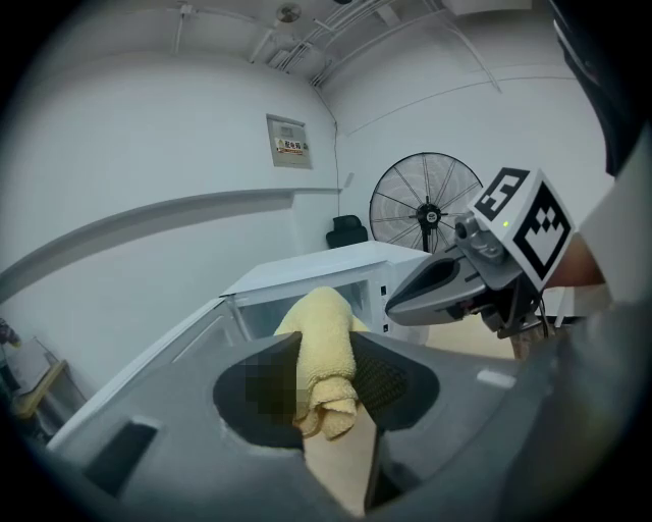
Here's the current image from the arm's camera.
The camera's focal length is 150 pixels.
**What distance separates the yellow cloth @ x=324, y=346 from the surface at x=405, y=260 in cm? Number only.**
25.3

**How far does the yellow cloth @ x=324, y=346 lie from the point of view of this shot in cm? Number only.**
8.2

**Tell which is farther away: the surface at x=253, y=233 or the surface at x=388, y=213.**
surface at x=253, y=233

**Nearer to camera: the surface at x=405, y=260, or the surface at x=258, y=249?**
surface at x=405, y=260

